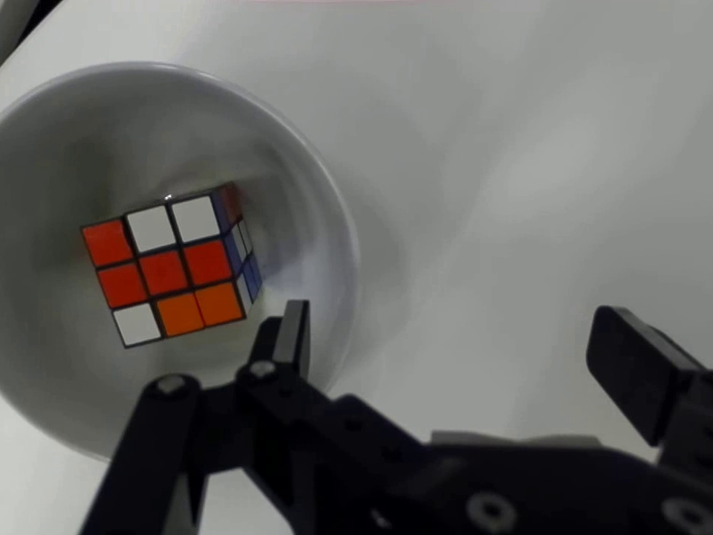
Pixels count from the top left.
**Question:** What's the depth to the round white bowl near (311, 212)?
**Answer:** 238mm.

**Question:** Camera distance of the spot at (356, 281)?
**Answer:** 198mm.

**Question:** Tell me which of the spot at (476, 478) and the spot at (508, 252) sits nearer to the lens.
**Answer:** The spot at (476, 478).

